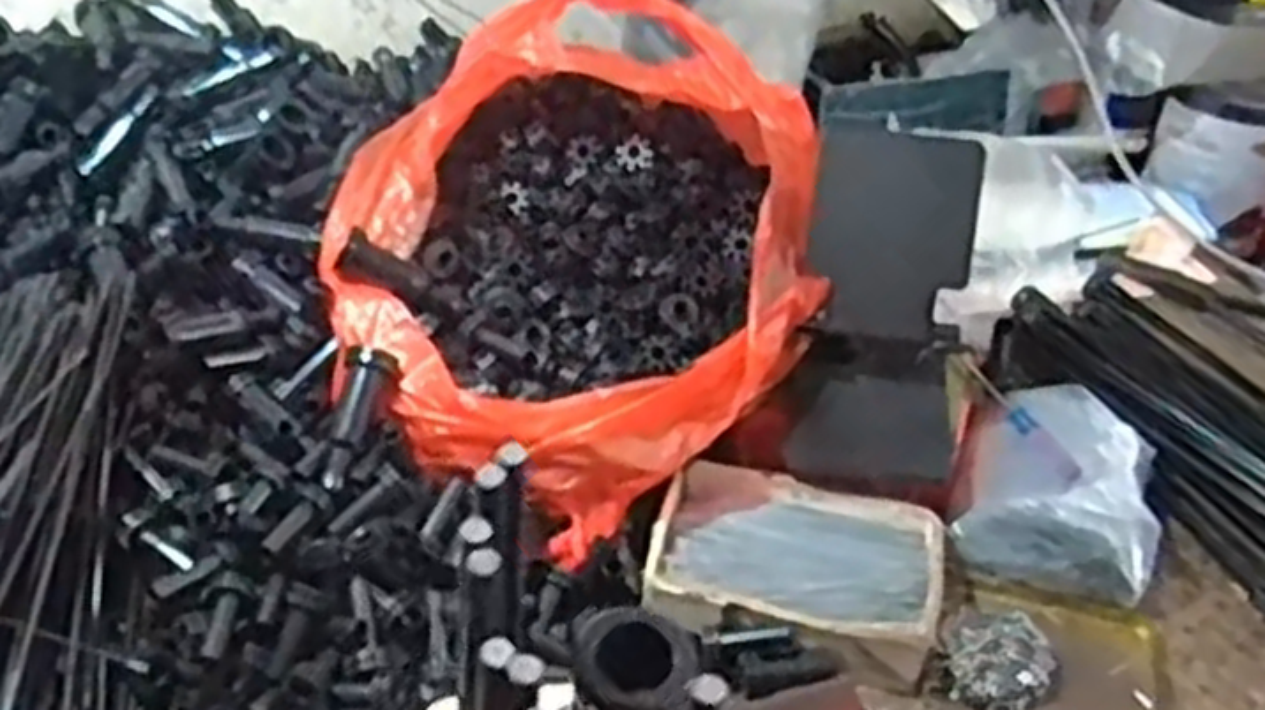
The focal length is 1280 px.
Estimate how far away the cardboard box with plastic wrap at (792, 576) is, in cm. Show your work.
Opposite edges: (652, 535), (942, 607)
Actual size ≈ 13.8 cm
Size in the image = √((942 - 652)² + (607 - 535)²) = 299 px
Distance = focal length · actual size / size in the image = 1280 · 13.8 / 299 = 59.1 cm
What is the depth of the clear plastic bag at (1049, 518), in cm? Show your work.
Opposite edges: (1061, 384), (1061, 593)
Actual size ≈ 10.3 cm
Size in the image = 593 - 384 = 209 px
Distance = focal length · actual size / size in the image = 1280 · 10.3 / 209 = 63.1 cm
